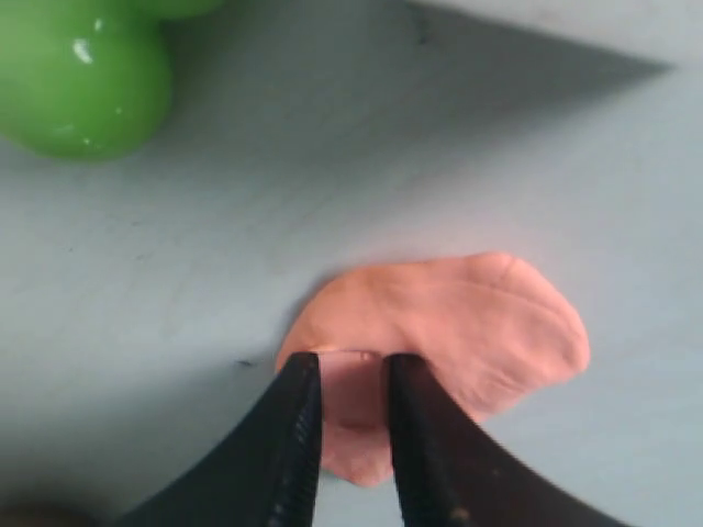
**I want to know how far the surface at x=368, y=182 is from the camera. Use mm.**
110 mm

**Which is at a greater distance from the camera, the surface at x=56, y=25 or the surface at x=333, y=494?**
the surface at x=333, y=494

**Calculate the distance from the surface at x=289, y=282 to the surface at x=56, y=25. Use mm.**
65 mm

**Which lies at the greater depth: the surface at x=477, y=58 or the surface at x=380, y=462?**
the surface at x=380, y=462

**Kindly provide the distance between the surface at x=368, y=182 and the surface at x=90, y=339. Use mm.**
78 mm

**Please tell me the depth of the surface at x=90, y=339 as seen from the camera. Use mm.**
131 mm

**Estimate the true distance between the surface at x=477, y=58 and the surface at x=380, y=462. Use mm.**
92 mm

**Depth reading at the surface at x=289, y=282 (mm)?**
121 mm

